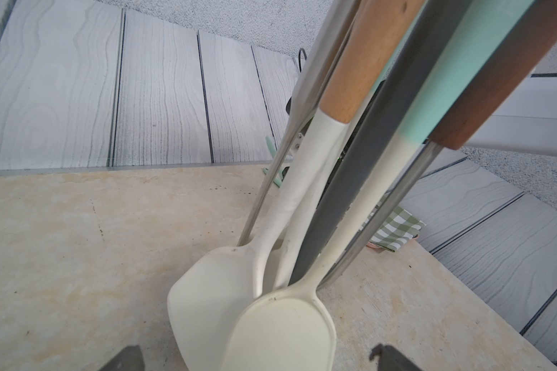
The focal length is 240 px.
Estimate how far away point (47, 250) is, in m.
0.32
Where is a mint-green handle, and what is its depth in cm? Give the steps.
Position in the image: (498, 8)
Opposite edges: (447, 43), (479, 68)
Size in the image = sqrt((479 - 447)^2 + (68 - 43)^2) = 41 px
True size: about 1.4 cm
Depth = focal length * true size / size in the image = 240 * 1.4 / 41 = 8.2 cm
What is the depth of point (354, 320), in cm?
39.8
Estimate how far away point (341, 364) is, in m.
0.34
